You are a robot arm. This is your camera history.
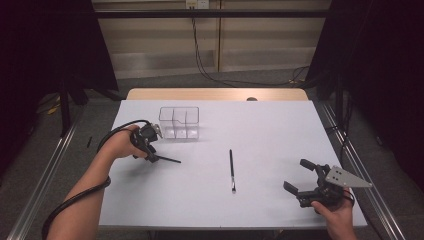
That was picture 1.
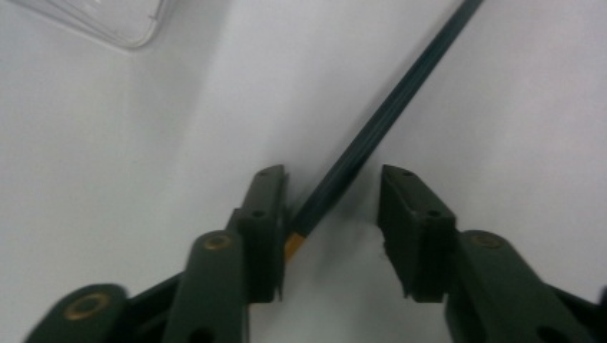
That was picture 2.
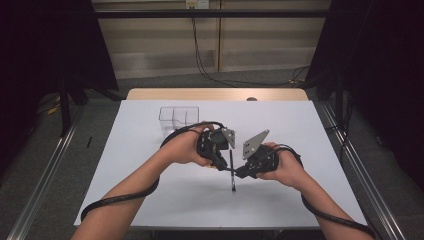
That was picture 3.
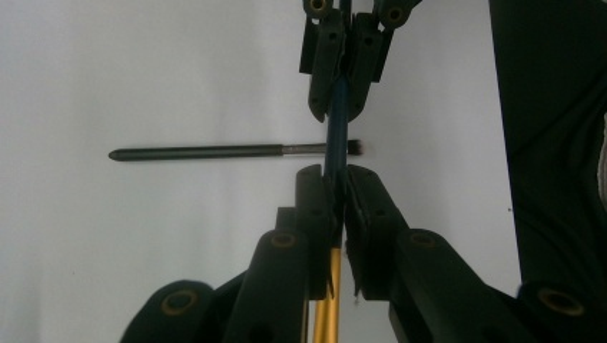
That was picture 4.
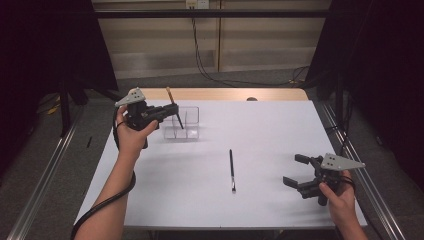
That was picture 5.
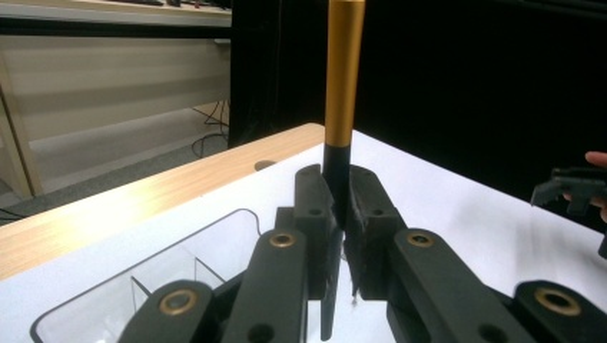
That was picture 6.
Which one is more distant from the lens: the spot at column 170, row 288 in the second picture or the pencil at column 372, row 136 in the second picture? pencil at column 372, row 136 in the second picture
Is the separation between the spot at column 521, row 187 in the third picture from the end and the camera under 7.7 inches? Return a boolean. false
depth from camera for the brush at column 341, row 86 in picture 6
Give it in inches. 3.2
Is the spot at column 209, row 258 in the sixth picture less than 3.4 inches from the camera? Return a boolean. false
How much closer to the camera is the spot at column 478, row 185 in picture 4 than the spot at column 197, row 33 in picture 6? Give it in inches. 35.6
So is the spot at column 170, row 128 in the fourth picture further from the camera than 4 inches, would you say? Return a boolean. true
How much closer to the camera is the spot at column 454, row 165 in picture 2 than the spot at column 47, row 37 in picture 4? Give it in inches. 3.1
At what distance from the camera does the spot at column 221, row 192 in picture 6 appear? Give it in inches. 15.8
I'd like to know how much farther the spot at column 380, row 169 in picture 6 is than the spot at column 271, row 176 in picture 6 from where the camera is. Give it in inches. 3.3
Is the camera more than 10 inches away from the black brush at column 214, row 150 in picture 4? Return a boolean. false
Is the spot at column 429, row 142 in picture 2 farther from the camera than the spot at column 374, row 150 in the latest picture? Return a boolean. false
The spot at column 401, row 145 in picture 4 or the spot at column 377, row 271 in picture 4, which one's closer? spot at column 377, row 271 in picture 4
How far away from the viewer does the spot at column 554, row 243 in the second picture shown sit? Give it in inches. 4.5
